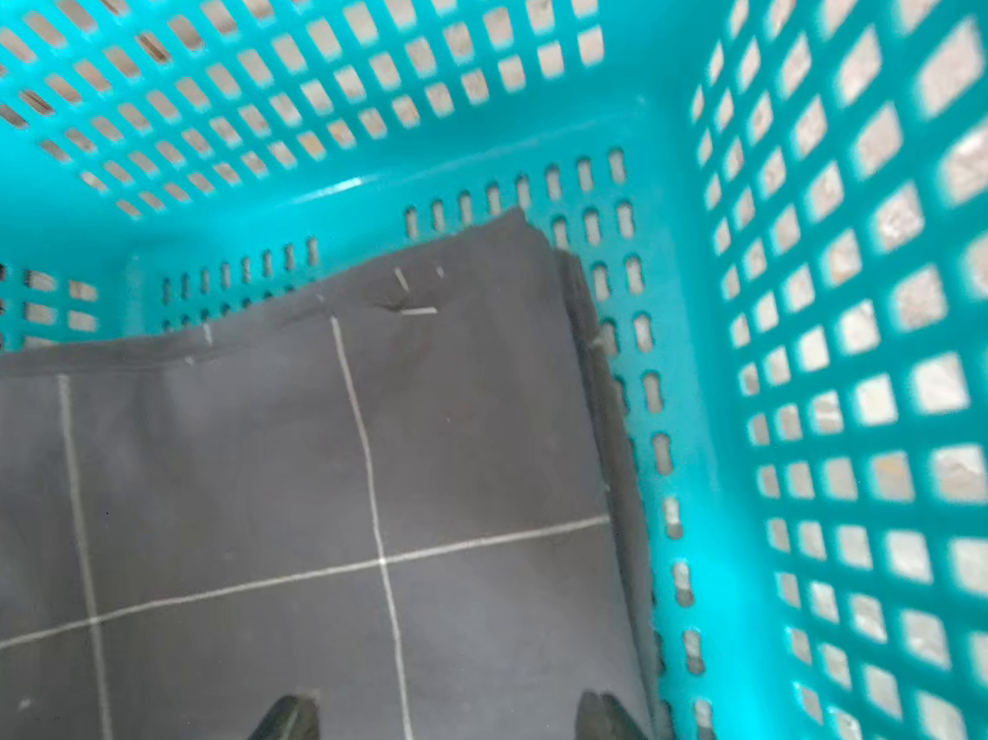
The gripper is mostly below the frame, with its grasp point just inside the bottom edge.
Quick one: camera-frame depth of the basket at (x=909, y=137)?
8.6 cm
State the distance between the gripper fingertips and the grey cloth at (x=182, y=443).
12.2 cm
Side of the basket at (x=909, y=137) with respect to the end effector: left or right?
right
